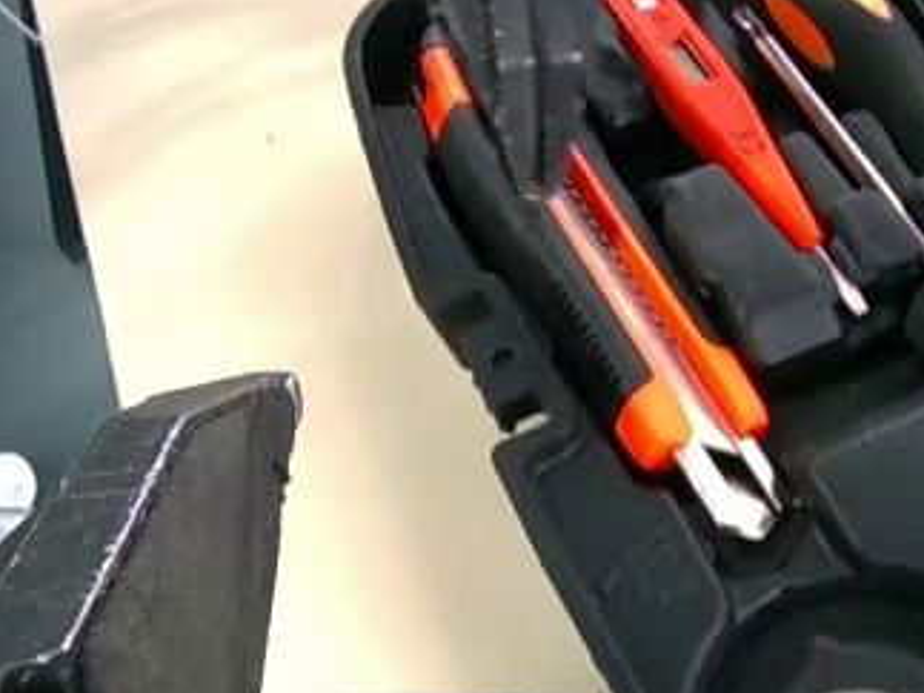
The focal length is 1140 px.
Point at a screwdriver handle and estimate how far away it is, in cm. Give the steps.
Pixel: (831, 12)
Edge pixels: (817, 78), (893, 8)
Span in pixels = sqrt((893 - 817)^2 + (78 - 8)^2) = 103 px
Real span: about 2.3 cm
Distance = focal length * real span / span in pixels = 1140 * 2.3 / 103 = 25.5 cm
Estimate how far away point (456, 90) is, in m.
0.256
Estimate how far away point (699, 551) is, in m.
0.201
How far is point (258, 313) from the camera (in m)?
0.272
